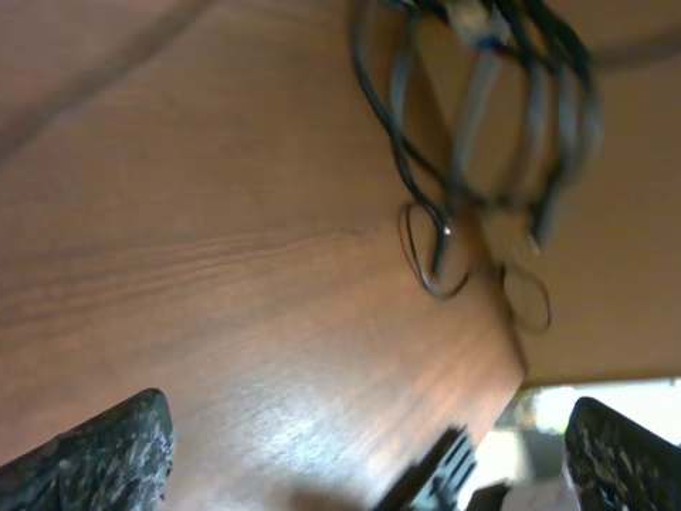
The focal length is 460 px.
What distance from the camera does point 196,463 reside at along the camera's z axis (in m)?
0.388

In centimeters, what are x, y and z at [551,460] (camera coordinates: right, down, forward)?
(123.6, 120.3, 258.9)

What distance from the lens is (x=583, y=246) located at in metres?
0.831

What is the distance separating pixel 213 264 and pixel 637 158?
72.0 centimetres

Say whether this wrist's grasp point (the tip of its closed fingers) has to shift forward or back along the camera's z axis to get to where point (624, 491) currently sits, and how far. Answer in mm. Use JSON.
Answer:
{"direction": "back", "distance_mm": 20}

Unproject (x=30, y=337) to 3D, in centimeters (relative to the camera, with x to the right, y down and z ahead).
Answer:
(-21.1, 5.6, 33.0)

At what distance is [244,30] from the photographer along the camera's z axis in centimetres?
57.3

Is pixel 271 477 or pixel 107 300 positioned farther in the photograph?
pixel 271 477

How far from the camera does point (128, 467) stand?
81 mm

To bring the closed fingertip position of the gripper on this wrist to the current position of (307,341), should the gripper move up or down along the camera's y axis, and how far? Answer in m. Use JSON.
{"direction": "down", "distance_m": 0.060}

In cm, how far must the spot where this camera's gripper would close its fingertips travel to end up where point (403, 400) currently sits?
54.4

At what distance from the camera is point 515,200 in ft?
2.961

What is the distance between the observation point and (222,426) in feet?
1.356

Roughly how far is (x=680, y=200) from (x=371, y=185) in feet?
1.705

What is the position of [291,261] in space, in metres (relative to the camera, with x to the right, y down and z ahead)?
(-0.054, 0.007, 0.527)

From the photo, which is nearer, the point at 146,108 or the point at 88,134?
the point at 88,134

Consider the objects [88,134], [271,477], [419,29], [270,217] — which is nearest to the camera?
[88,134]

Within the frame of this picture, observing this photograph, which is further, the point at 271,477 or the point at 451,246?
the point at 451,246

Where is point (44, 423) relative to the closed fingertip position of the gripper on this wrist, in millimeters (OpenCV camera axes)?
(-204, 78, 227)

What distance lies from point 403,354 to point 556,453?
246.9 cm

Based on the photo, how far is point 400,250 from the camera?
2.295ft

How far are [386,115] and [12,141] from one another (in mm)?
554

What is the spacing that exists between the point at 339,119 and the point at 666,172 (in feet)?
1.807

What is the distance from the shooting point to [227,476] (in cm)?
40.4

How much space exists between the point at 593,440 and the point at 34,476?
90 millimetres

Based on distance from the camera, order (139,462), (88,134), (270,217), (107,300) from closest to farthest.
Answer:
(139,462)
(107,300)
(88,134)
(270,217)

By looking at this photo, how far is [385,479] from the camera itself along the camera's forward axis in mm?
545
